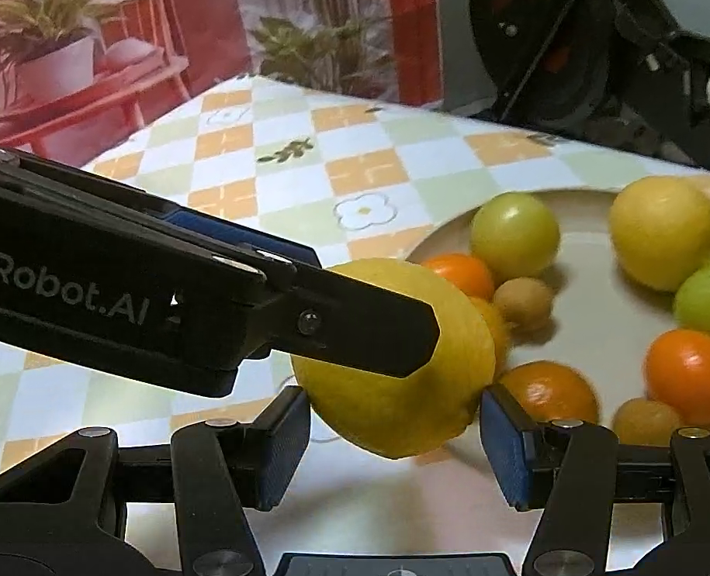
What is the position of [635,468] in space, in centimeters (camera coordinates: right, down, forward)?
(4.5, 3.0, 8.4)

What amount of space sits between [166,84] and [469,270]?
84.2 centimetres

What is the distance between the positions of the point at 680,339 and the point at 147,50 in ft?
3.064

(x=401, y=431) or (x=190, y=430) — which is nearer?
(x=190, y=430)

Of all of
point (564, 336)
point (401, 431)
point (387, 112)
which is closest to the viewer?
point (401, 431)

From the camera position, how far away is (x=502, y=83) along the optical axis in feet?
4.409

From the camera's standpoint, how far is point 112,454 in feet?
0.272

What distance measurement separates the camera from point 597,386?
243 mm

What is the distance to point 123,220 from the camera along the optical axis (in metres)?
0.074

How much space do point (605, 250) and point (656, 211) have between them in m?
0.053

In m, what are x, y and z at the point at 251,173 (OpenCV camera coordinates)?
(-0.084, -0.091, 0.453)

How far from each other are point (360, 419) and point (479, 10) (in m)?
1.374

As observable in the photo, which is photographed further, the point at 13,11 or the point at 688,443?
the point at 13,11

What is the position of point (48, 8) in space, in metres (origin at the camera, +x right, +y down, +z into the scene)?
(-0.504, -0.439, 0.761)

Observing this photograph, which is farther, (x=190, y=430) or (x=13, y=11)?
(x=13, y=11)

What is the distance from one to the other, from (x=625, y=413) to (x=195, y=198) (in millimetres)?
348

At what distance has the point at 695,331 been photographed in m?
0.223

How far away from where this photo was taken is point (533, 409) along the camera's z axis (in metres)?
0.201

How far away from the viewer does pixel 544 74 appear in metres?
1.199

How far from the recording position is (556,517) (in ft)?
0.219

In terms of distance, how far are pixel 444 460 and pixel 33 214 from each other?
0.206 m

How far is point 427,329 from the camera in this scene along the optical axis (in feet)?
0.444

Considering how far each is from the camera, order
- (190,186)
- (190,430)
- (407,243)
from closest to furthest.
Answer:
(190,430) → (407,243) → (190,186)
